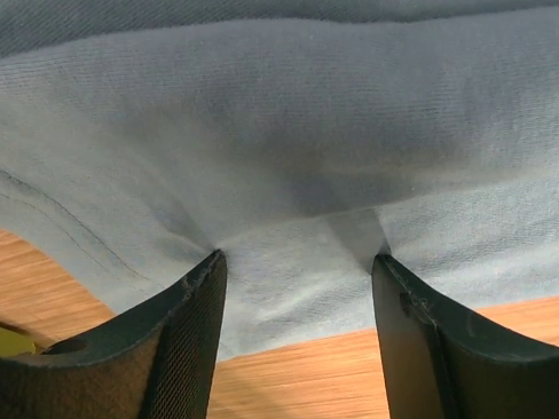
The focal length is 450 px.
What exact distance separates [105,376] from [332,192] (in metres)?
0.075

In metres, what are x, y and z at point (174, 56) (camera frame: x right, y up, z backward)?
(-0.021, 0.031, -0.093)

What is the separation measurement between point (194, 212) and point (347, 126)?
0.055 metres

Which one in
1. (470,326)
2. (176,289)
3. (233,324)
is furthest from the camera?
(233,324)

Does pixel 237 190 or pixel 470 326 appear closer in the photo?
pixel 470 326

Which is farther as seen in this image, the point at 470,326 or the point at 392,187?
the point at 392,187

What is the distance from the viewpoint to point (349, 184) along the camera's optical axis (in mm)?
116

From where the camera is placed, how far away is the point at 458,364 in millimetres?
68

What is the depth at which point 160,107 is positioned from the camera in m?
0.099

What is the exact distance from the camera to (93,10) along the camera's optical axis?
0.295ft

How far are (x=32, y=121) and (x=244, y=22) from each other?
55 mm

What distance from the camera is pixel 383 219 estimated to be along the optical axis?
0.128 metres

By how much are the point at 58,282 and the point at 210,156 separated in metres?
0.101

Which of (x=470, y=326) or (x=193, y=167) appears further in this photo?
(x=193, y=167)

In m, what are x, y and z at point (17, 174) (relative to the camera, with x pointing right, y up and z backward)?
(-0.070, 0.009, -0.125)

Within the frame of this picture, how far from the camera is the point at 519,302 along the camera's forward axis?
16.3cm

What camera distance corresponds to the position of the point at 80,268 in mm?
153

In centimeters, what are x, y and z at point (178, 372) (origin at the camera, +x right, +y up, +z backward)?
(-2.0, -3.2, -9.1)

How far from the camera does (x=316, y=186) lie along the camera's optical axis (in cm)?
11.7

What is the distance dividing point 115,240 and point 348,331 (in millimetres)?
100

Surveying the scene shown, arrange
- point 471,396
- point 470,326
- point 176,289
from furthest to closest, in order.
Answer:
point 176,289
point 470,326
point 471,396

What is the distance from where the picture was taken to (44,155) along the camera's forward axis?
0.116 meters
